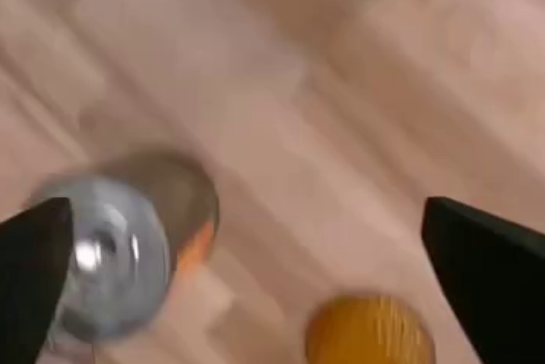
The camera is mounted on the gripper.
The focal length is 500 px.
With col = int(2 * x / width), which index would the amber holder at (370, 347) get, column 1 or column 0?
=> column 1
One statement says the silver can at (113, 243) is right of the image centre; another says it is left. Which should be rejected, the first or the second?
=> the first
